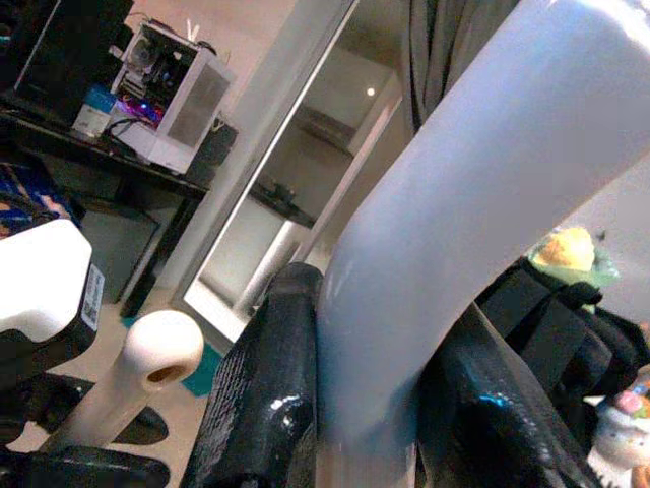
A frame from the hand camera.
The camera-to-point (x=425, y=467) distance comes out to 6 cm.
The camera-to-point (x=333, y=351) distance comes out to 7 cm.
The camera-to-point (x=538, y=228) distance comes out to 6 cm.
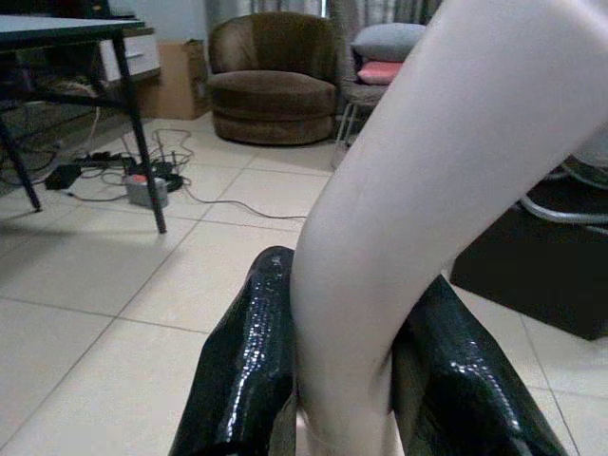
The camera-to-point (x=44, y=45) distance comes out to 81 cm.
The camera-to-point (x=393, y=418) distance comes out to 8 cm.
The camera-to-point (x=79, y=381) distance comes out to 83 cm.
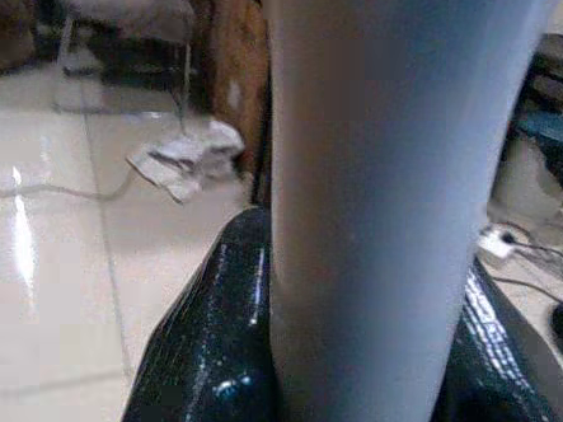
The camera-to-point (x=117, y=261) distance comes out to 112 cm.
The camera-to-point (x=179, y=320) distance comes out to 6 cm.
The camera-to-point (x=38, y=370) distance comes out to 89 cm.
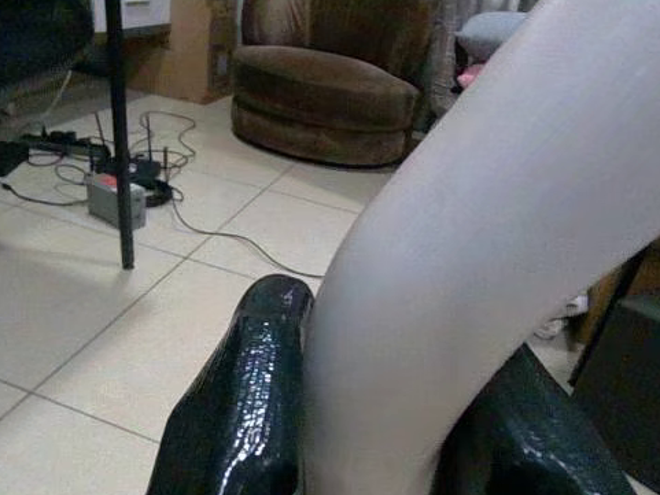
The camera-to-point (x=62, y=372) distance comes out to 95 cm.
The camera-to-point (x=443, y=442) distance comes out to 7 cm.
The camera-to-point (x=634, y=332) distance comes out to 88 cm.
